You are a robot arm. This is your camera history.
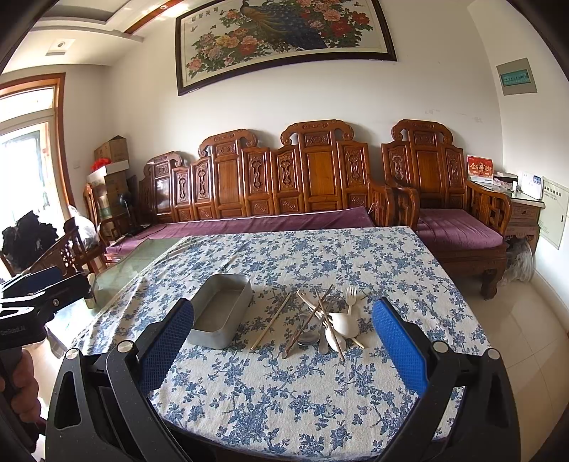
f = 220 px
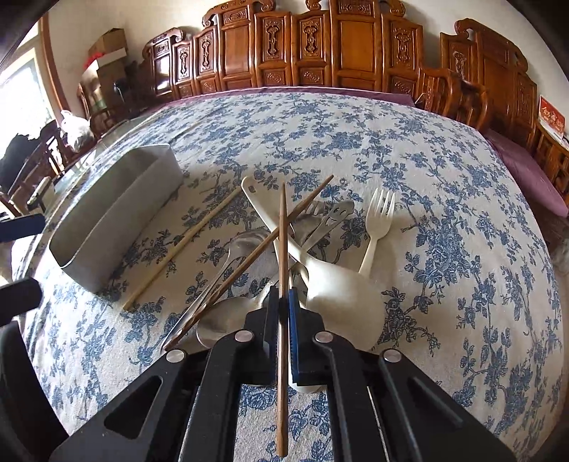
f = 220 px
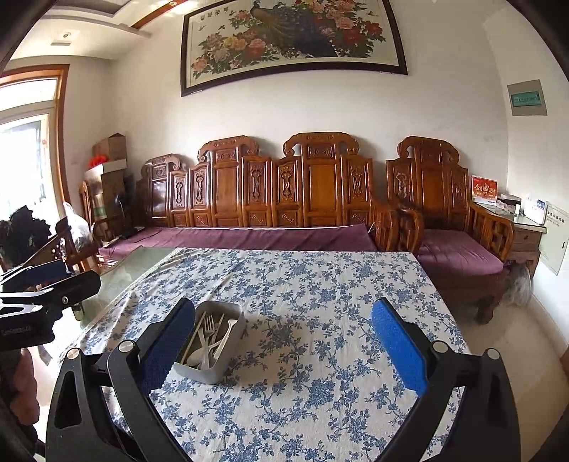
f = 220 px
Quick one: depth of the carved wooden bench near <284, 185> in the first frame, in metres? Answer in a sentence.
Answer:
It's roughly 1.53 m from the lens.
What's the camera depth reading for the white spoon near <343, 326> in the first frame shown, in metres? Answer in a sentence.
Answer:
It's 0.39 m away.
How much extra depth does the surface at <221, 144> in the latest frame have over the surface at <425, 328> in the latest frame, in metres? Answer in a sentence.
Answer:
The gap is 1.09 m.
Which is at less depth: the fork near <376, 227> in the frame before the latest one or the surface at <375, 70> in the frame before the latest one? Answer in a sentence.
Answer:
The fork near <376, 227> in the frame before the latest one is closer.
